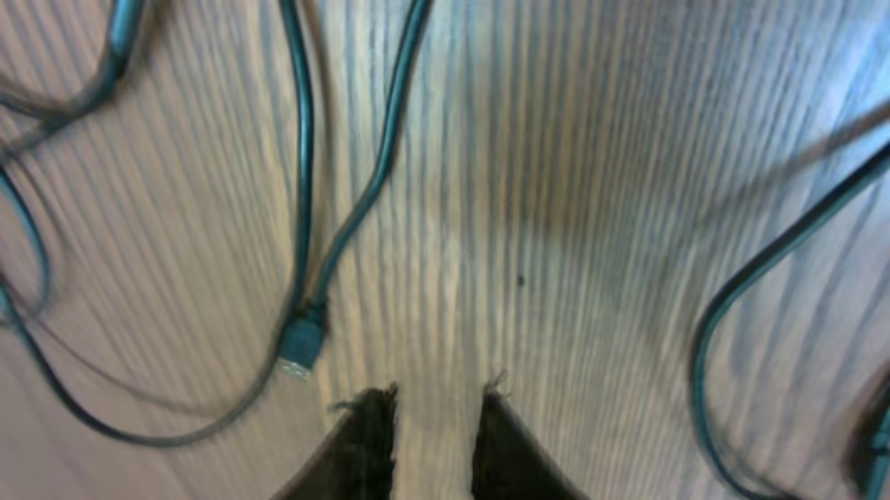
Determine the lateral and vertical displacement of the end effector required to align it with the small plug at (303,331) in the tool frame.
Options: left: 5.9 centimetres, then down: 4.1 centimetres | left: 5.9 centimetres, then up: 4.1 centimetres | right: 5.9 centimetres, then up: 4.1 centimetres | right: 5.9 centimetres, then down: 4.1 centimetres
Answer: left: 5.9 centimetres, then down: 4.1 centimetres
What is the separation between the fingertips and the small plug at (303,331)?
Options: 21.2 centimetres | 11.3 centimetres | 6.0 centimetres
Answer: 11.3 centimetres
